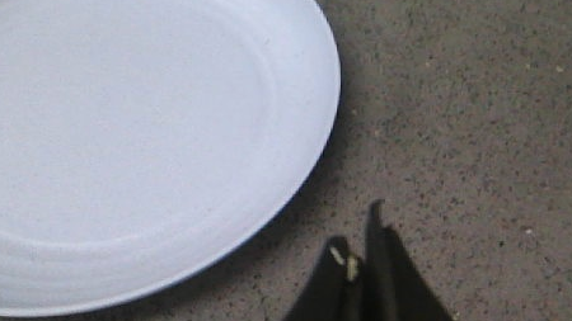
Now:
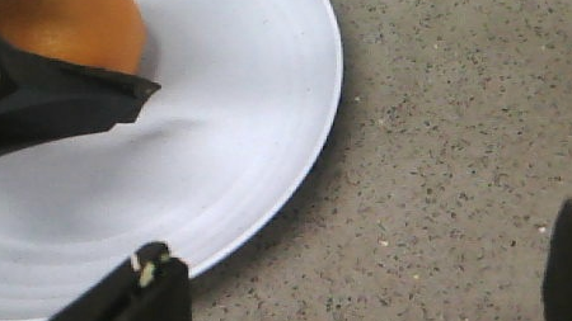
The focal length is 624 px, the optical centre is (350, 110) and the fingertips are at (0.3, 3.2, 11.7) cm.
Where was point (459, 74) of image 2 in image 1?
[449, 89]
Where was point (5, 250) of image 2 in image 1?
[24, 249]
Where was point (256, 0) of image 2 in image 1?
[258, 22]
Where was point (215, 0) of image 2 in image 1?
[219, 22]
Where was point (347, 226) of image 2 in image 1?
[345, 228]
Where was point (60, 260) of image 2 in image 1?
[75, 258]
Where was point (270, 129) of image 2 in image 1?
[272, 139]
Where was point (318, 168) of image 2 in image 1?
[316, 174]
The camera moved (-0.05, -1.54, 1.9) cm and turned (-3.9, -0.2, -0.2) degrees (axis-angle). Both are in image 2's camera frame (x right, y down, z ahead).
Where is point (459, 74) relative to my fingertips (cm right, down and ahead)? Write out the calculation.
Same point in image 1: (449, 89)
Lens distortion: small
Corrected for the turn = (449, 89) rotated by (3.9, 0.2, 0.2) degrees = (452, 47)
Shift in y = 47 − 74 = -27 px
Pixels from centre = 47 − 110 = -63 px
Depth = (focal length × move down − pixels from centre × move ahead) ÷ shift = (624 × (-1.54) − (-63) × 1.9) ÷ (-27) = (-960.96 − (-119.7)) ÷ (-27) = -841.26 ÷ (-27) = 31.2 cm
Right of the camera = (x − centre x) × depth ÷ focal length = (459 − 350) × 31.2 ÷ 624 = 5.4 cm
Down from the camera = (y − centre y) × depth ÷ focal length = (74 − 110) × 31.2 ÷ 624 = -1.8 cm
From the fingertips = (right, down, depth) − fingertips = (5.4, -1.8, 31.2) − (0.3, 3.2, 11.7) = (5.1, -5.0, 19.5) cm
Would the fingertips close on that exact spot? no
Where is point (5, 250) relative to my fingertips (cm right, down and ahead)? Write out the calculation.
Same point in image 1: (24, 249)
Lens distortion: small
Corrected for the turn = (24, 249) rotated by (3.9, 0.2, 0.2) degrees = (30, 204)
Shift in y = 204 − 250 = -46 px
Pixels from centre = 204 − 110 = 94 px
Depth = (focal length × move down − pixels from centre × move ahead) ÷ shift = (624 × (-1.54) − 94 × 1.9) ÷ (-46) = (-960.96 − 178.6) ÷ (-46) = -1139.56 ÷ (-46) = 24.8 cm
Right of the camera ≈ -13.5 cm
Down from the camera ≈ 5.5 cm
From the fingertips = (right, down, depth) − fingertips = (-13.5, 5.5, 24.8) − (0.3, 3.2, 11.7) = (-13.8, 2.3, 13.1) cm
Would the fingertips close on that exact spot? no
